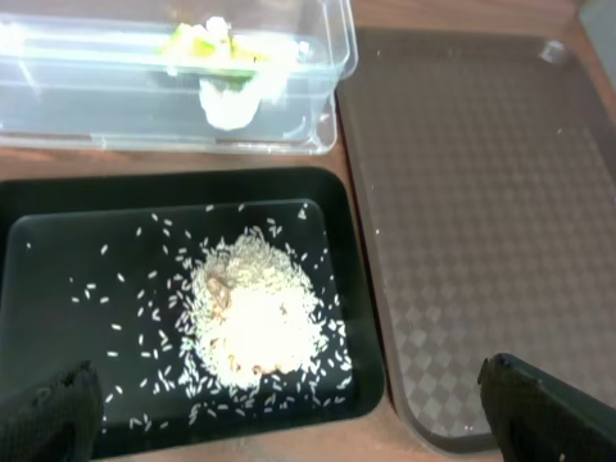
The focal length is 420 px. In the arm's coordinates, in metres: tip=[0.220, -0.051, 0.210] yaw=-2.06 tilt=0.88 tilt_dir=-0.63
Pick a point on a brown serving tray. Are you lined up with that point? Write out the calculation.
Brown serving tray: at (490, 193)
Spot straight below the gripper: (233, 402)
Offset right in the picture ≈ 0.231 m
Offset up in the picture ≈ 0.188 m
Picture right, in the arm's axes = (cos(yaw), sin(yaw)) = (cos(-2.06), sin(-2.06)) = (-0.470, -0.883)
Picture up, in the arm's axes = (-sin(yaw), cos(yaw)) = (0.883, -0.470)
Move = offset right × picture right + offset up × picture up = 0.231 × (-0.470, -0.883) + 0.188 × (0.883, -0.470) = (0.057, -0.292) m
Target = tip + move = (0.220, -0.051) + (0.057, -0.292) = (0.277, -0.343) m
Length of the move = √(0.057² + (-0.292)²) = 0.298 m
Lined up (within 0.02 m)? 0.298 ≥ 0.02, so no
